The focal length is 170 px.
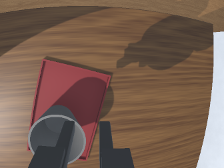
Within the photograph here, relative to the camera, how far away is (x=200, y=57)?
1.151 ft

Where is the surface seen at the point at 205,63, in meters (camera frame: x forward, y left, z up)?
(0.357, -0.227, 0.054)

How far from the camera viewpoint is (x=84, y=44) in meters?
0.277

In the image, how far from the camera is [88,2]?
0.940m

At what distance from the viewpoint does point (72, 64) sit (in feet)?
0.909

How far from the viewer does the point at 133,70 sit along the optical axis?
0.308m

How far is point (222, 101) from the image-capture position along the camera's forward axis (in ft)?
1.622

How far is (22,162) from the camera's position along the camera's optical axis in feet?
0.901

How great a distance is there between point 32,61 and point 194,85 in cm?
34.5

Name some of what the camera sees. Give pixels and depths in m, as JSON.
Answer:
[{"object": "cup", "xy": [53, 130], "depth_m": 0.277}, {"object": "tray", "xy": [71, 95], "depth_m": 0.281}]

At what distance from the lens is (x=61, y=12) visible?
0.847 ft

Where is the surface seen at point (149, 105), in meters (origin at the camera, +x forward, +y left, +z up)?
(0.329, -0.075, -0.043)
